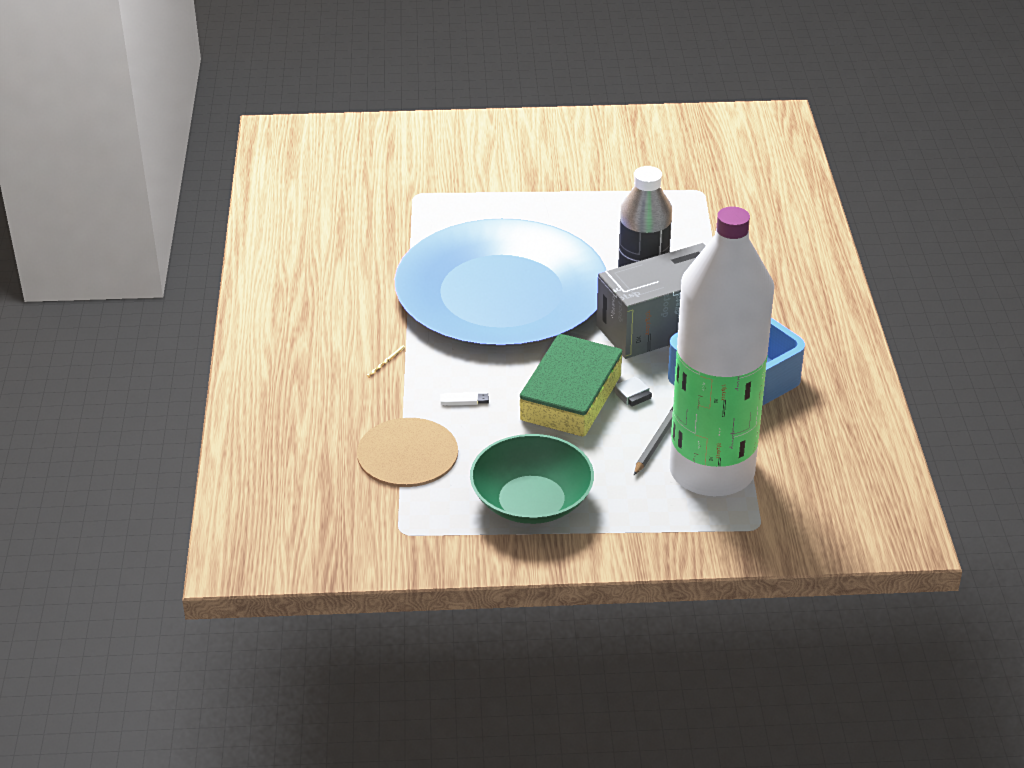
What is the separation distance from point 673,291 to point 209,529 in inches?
22.19

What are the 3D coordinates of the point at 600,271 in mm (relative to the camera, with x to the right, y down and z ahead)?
(102, -129, 2173)

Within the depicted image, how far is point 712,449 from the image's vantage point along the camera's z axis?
1.867 m

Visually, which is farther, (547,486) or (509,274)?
(509,274)

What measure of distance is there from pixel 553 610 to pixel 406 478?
939 mm

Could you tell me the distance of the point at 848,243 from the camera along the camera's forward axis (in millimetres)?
2248

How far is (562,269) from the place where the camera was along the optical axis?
7.206ft

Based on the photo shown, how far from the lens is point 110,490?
302.2 cm

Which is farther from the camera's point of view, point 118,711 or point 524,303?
point 118,711

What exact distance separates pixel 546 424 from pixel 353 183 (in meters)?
0.524

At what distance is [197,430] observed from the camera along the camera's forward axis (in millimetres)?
3135

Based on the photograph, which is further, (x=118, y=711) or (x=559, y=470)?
(x=118, y=711)

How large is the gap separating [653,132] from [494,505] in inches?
29.30

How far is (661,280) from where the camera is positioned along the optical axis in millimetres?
2067

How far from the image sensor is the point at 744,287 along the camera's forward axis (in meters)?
1.756

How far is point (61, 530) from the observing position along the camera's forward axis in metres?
2.951

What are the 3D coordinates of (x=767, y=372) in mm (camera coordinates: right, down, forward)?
(269, -12, 1988)
